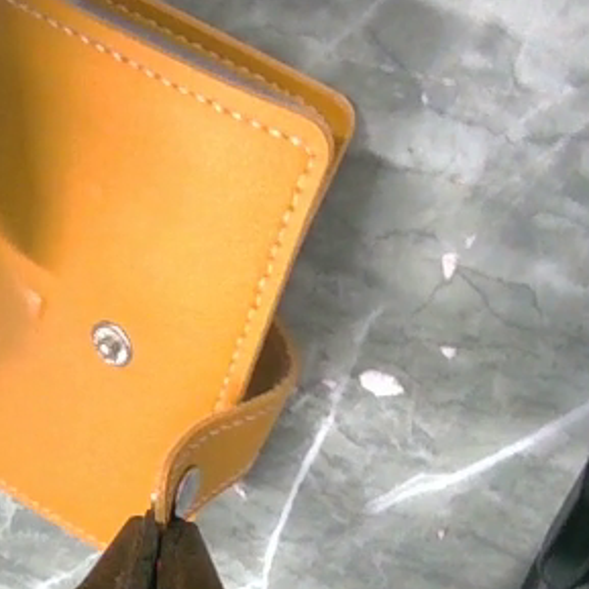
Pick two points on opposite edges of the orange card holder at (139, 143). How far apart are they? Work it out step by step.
Actual size ≈ 10.4 cm
Edge pixels: (49, 519), (163, 4)
Size in the image = √((163 − 49)² + (519 − 4)²) = 527 px
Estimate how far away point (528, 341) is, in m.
0.159
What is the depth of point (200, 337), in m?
0.148
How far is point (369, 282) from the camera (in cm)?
16.5
